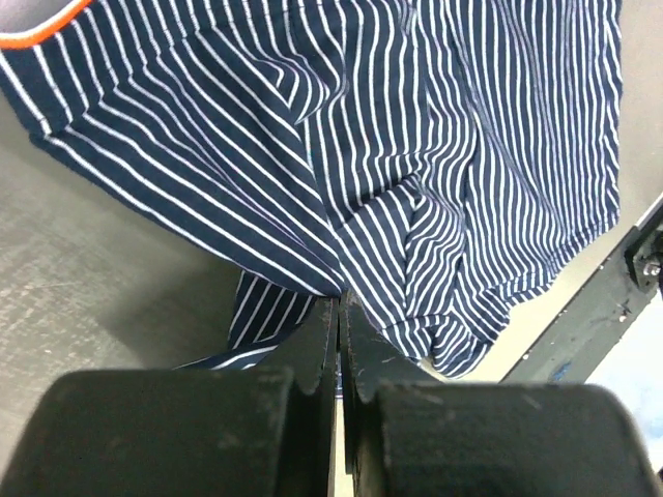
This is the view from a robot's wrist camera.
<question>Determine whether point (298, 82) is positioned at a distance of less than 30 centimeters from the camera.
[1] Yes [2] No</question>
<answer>1</answer>
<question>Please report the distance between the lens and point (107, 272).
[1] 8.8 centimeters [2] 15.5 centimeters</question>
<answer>2</answer>
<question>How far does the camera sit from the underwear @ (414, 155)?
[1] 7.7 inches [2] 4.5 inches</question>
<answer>1</answer>
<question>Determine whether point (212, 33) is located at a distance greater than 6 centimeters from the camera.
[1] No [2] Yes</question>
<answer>2</answer>
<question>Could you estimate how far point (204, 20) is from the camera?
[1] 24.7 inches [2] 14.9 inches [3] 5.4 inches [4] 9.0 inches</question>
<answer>3</answer>
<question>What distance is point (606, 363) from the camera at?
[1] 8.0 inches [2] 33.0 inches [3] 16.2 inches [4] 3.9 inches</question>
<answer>3</answer>
